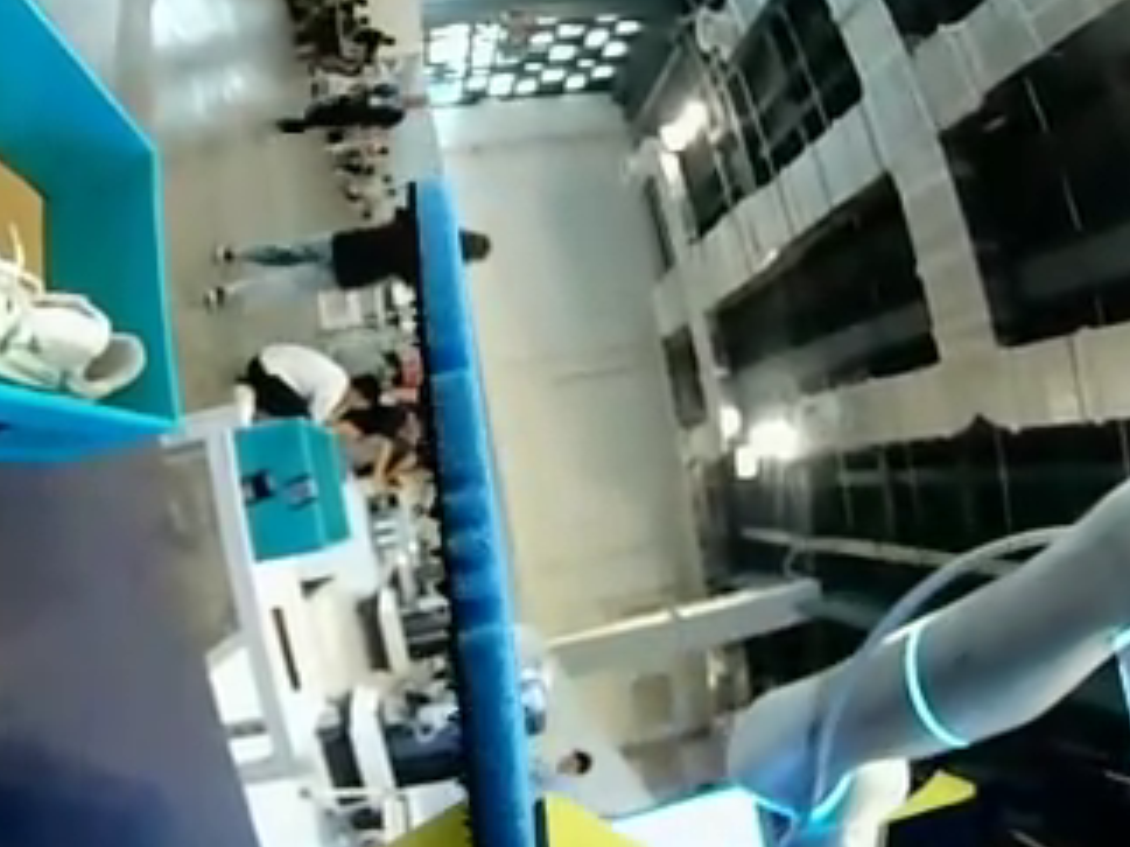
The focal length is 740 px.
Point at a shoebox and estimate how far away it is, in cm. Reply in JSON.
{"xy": [292, 460], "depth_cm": 148.7}
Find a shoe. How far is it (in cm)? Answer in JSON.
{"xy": [26, 337], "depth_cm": 42.2}
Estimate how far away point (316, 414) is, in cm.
442.5
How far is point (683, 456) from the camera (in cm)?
876.0
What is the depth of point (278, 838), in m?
2.806
